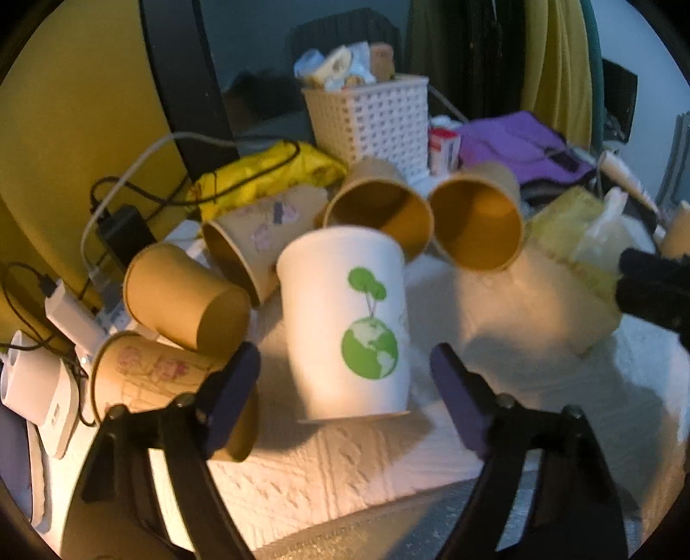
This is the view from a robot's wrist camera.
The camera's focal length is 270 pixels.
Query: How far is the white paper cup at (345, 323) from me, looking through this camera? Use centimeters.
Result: 10.3
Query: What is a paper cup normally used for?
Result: holding drinks
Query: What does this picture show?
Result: A gripper reaches toward a white paper cup on a cluttered, cloth-covered table, with several brown cups lying on their sides around it.
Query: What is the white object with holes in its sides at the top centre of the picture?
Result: a plastic basket
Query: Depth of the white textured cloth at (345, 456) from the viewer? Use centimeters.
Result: 11.6
